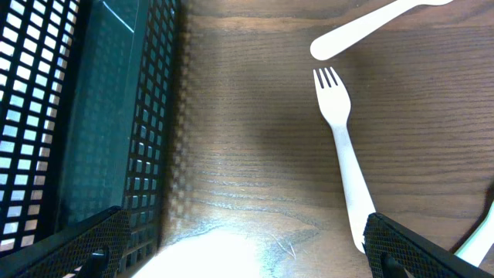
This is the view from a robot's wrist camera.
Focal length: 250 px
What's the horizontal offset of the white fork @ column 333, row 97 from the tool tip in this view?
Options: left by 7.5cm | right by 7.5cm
right by 7.5cm
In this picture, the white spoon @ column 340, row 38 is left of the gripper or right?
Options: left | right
right
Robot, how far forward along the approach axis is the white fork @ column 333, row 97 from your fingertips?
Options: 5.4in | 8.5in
5.4in
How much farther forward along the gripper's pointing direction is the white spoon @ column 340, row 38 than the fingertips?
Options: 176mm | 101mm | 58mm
176mm
